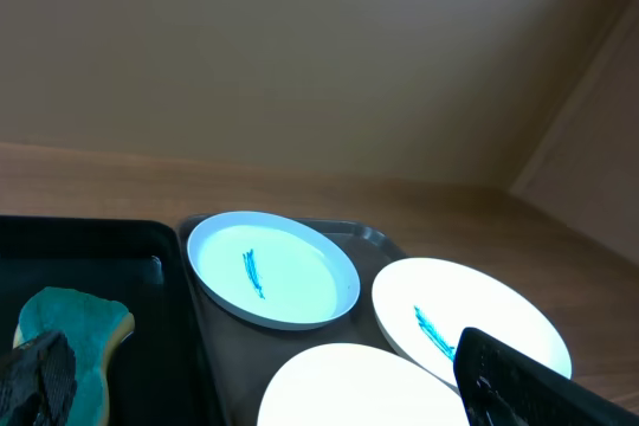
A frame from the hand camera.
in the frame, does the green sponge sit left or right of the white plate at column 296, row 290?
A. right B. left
B. left
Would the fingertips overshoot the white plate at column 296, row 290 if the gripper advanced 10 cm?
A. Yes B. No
B. No
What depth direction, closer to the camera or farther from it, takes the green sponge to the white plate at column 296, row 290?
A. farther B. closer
A. farther
